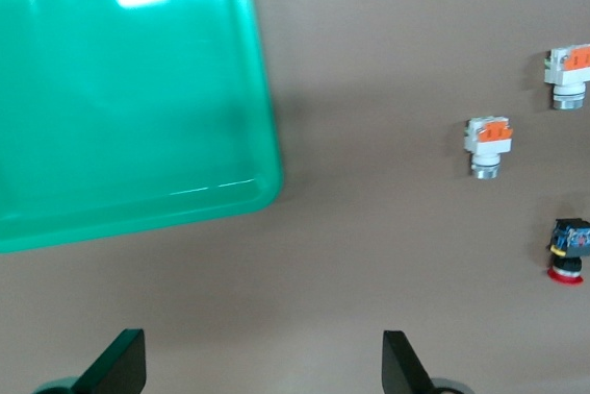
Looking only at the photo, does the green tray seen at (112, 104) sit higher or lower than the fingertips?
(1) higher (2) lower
(1)
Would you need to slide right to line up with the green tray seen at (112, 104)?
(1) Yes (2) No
(2)
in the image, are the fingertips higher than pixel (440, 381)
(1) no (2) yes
(2)
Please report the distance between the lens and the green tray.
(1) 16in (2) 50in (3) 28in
(1)
